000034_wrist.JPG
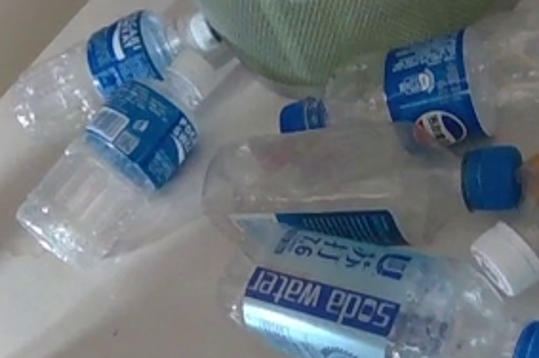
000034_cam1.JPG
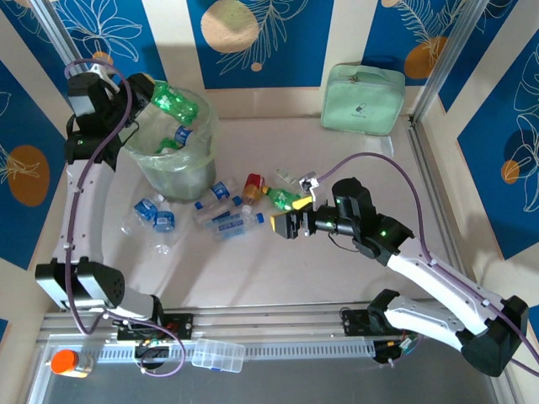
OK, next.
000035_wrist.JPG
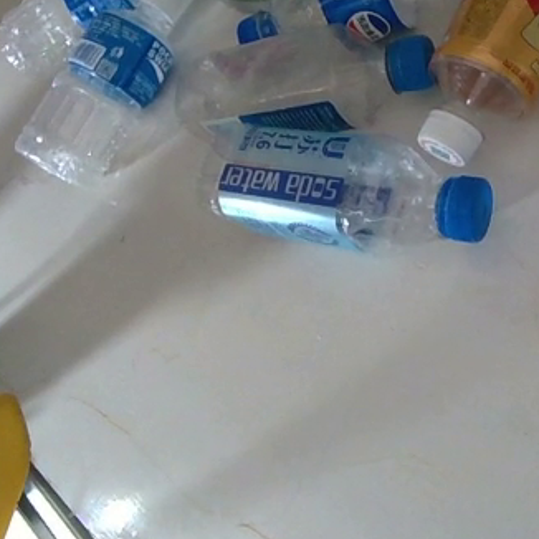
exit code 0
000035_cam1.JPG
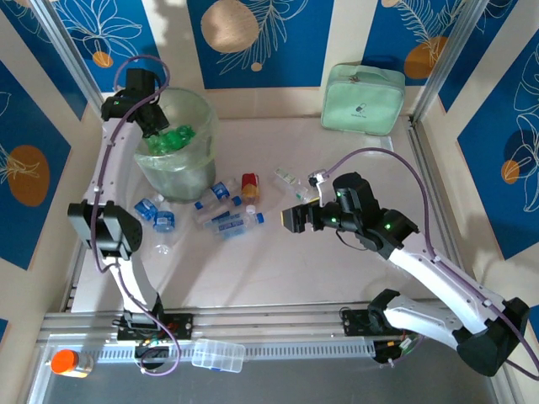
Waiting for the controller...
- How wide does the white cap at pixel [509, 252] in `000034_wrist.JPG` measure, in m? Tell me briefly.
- The white cap at pixel [509, 252] in `000034_wrist.JPG` measures 0.021 m across.
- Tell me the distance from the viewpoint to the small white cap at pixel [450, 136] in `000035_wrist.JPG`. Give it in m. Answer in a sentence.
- The distance from the camera to the small white cap at pixel [450, 136] in `000035_wrist.JPG` is 0.329 m.
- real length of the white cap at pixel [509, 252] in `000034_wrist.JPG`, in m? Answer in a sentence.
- The length of the white cap at pixel [509, 252] in `000034_wrist.JPG` is about 0.030 m.
